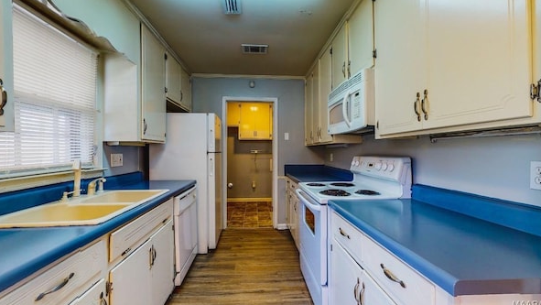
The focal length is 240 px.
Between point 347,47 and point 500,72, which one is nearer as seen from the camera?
point 500,72

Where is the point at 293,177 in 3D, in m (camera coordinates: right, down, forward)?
(0.28, 0.30, 2.96)

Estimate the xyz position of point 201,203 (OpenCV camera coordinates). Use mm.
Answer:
(-789, 589, 2797)

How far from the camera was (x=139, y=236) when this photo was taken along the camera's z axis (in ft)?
4.65

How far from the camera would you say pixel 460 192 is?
4.05 ft

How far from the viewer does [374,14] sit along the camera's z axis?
1.57 m

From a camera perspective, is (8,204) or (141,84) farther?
(141,84)

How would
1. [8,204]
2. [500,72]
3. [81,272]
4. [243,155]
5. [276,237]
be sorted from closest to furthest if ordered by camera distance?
[500,72] < [81,272] < [8,204] < [276,237] < [243,155]

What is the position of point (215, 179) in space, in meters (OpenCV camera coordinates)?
(-0.65, 0.31, 2.89)

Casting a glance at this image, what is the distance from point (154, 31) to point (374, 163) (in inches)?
90.3

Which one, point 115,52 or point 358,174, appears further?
point 358,174

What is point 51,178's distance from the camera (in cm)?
147

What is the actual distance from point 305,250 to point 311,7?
2.02 metres

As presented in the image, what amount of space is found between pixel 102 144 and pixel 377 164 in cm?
222

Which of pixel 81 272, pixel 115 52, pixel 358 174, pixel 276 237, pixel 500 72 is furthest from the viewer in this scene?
pixel 276 237

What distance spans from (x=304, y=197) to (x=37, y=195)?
67.0 inches

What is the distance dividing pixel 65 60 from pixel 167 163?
1337 millimetres

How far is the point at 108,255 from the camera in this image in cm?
111

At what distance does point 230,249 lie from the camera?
9.53 ft

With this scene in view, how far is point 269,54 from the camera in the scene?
9.22ft

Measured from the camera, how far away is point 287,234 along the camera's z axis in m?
3.41

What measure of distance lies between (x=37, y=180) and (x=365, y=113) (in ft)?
6.62

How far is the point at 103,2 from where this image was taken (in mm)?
1563
